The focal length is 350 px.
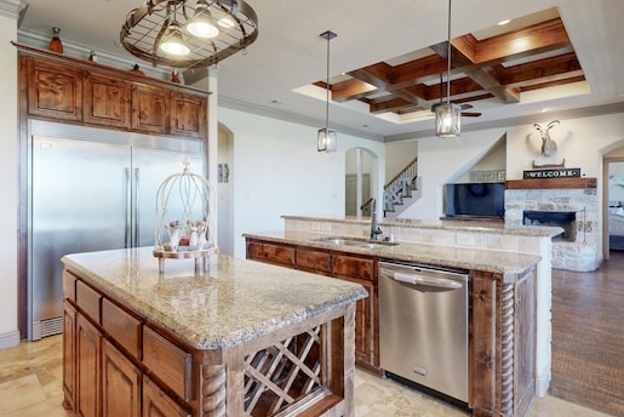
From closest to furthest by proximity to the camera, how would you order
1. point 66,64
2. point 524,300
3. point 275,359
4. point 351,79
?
point 275,359, point 524,300, point 66,64, point 351,79

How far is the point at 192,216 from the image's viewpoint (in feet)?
13.9

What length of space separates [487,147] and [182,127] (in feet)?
20.8

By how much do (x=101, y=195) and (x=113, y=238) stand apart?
44 cm

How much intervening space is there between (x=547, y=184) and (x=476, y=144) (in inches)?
61.1

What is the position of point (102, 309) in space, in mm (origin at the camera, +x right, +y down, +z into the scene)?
(-927, 445, 1516)

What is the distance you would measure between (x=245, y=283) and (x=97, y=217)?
257cm

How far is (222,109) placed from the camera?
550cm

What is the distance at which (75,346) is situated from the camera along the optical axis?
1819 millimetres

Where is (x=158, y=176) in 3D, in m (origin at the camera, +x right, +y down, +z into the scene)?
(-1.70, -0.36, 3.78)

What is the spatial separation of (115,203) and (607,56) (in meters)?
5.46

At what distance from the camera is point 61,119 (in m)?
3.07

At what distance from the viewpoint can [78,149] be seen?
10.4 feet

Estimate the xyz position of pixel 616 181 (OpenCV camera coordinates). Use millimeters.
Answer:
(7381, -683, 9167)

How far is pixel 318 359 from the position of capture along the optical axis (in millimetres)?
1545

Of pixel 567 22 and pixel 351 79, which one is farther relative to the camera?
pixel 351 79

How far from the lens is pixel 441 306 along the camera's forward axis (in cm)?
222

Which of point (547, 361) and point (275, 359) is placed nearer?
point (275, 359)

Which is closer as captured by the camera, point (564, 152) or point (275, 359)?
point (275, 359)

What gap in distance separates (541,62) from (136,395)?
5610 mm

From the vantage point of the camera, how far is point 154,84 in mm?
3730

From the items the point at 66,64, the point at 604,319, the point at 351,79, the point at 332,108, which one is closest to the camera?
the point at 66,64

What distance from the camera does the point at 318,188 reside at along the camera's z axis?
7273mm
